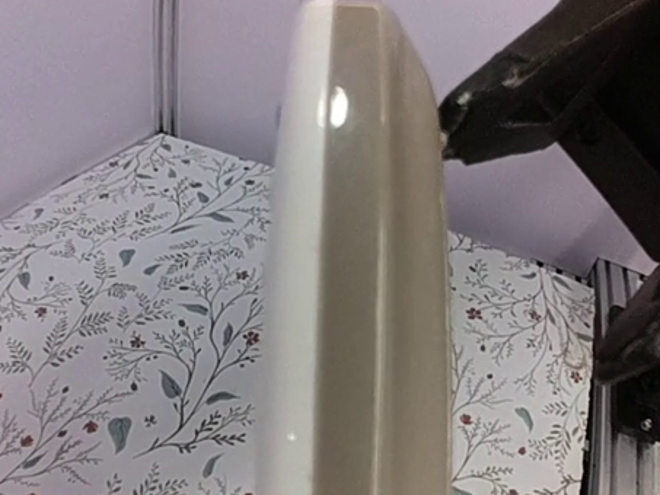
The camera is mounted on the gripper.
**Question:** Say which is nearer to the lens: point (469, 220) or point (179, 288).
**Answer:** point (179, 288)

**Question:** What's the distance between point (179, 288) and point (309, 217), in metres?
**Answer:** 0.46 meters

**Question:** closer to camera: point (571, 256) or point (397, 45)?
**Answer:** point (397, 45)

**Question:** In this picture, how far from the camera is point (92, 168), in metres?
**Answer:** 0.67 meters

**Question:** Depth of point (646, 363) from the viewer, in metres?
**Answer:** 0.06 meters

